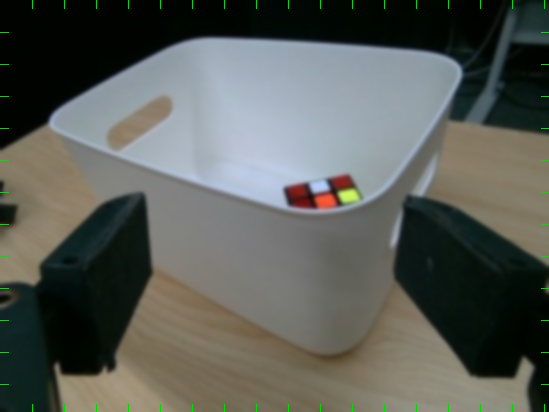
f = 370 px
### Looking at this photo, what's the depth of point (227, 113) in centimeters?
39.9

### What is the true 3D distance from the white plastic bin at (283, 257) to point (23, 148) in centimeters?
56.1

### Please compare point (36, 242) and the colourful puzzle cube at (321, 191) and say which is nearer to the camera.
colourful puzzle cube at (321, 191)

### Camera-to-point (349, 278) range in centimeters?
19.2

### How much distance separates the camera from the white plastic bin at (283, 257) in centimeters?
19.0

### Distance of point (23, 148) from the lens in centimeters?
56.0

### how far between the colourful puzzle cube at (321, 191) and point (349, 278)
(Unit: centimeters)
12.0

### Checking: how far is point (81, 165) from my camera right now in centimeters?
26.1

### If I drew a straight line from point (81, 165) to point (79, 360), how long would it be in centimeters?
22.6

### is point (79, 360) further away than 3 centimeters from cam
Yes

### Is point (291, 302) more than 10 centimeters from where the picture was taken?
Yes

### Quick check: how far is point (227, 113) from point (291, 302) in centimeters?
24.5

